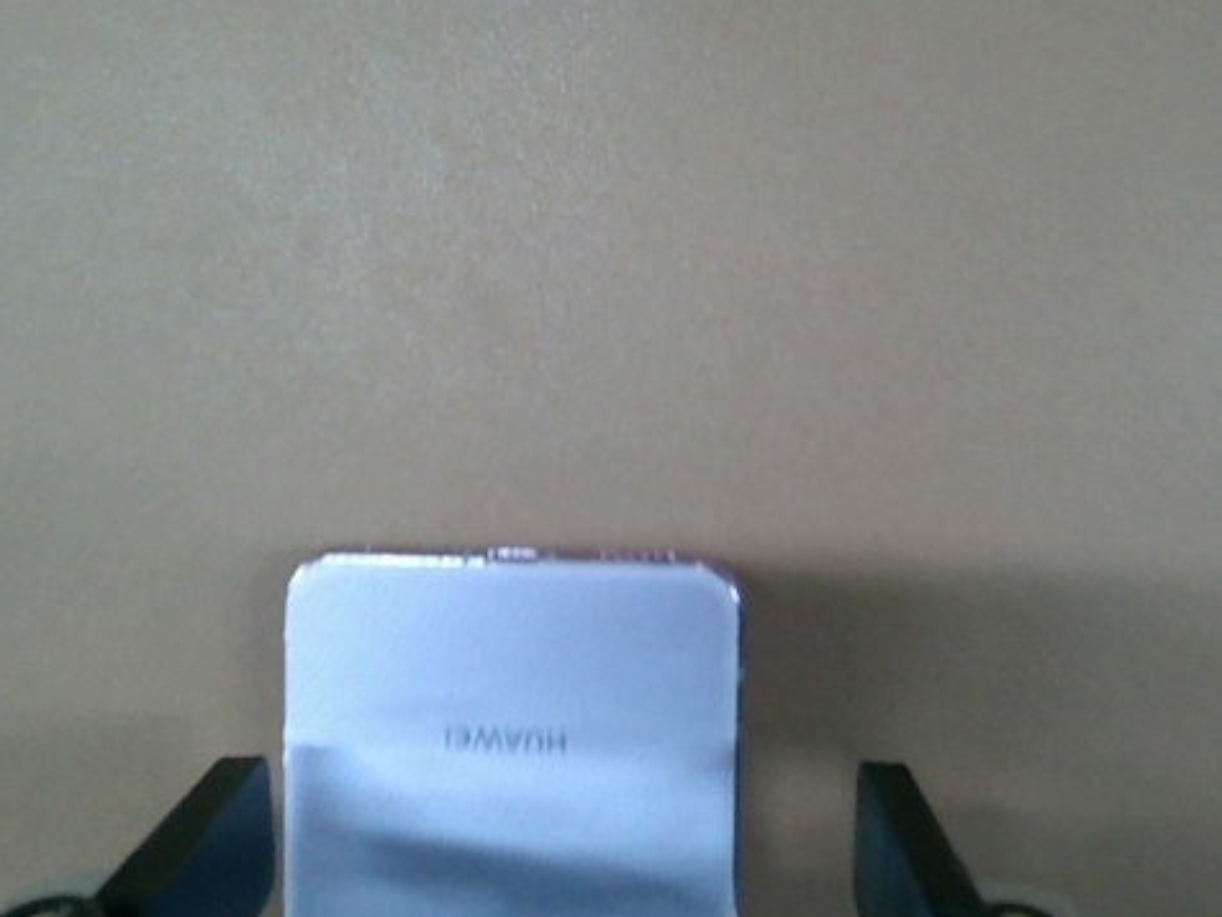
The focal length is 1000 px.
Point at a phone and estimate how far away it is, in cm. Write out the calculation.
Position in the image: (514, 717)
Opposite edges: (286, 793), (735, 793)
Span in pixels = 735 − 286 = 449 px
True span ≈ 6.8 cm
Distance from the camera = focal length × true span ÷ span in pixels = 1000 × 6.8 ÷ 449 = 15.1 cm
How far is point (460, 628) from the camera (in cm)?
14.9
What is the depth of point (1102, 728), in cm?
17.6
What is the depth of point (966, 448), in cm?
17.6
